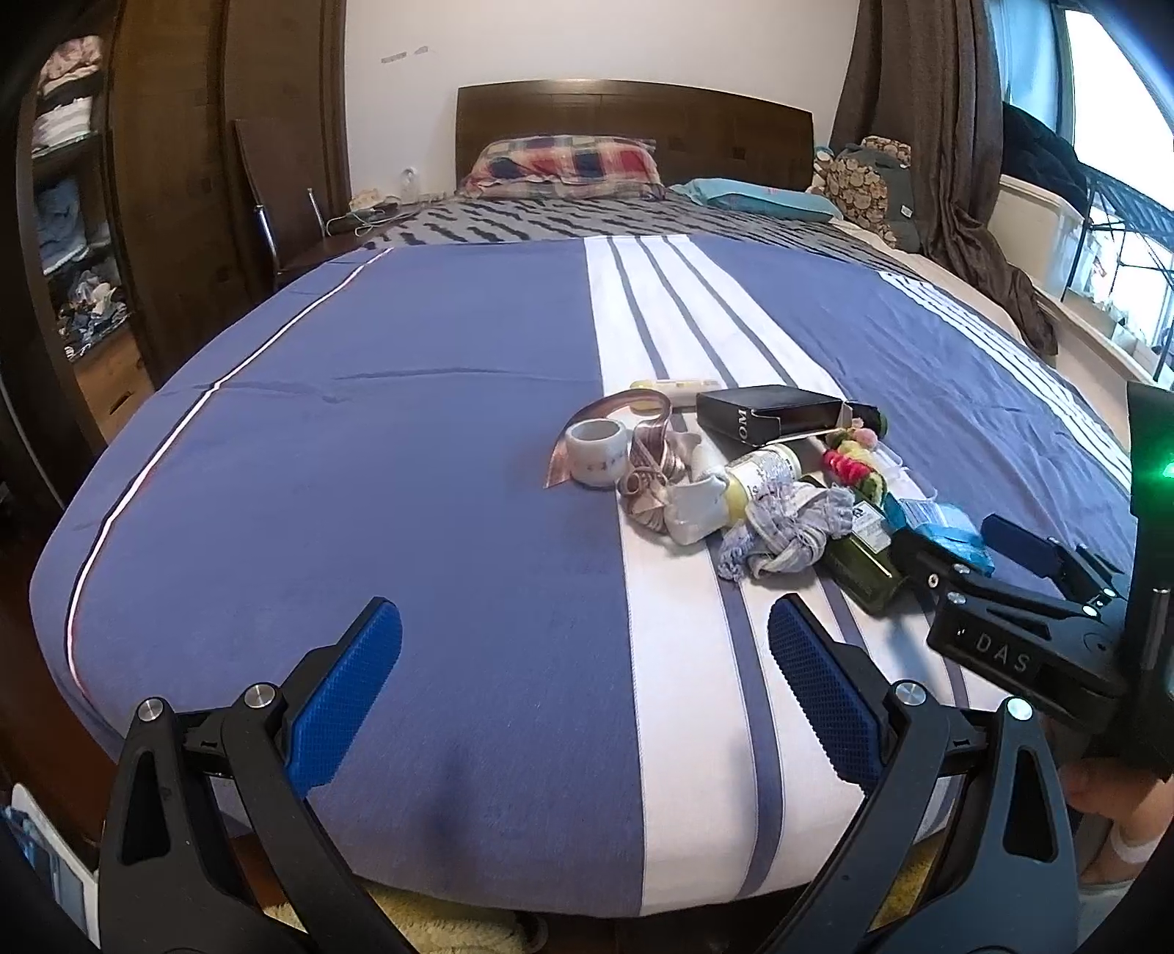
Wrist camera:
Query: Give me the depth of the blue striped bed cover. I need it in m. Tell me briefly.
Result: The camera is 0.282 meters from the blue striped bed cover.
Query: I need to know which is nearer the camera, the black box or the green bottle. Tell me briefly.
Result: Going with the green bottle.
Query: Exceeds 0.02 meters in width: the white tape roll? (yes/no)
Result: yes
Query: What's farther from the viewpoint: the white tape roll or the crumpled grey cloth? Tell me briefly.
Result: Farther: the white tape roll
Query: When you look at this photo, can you tell me which of the two, the packet or the colourful toy, is positioned farther away from the camera that took it? Tell me briefly.
Result: The colourful toy, it's more distant.
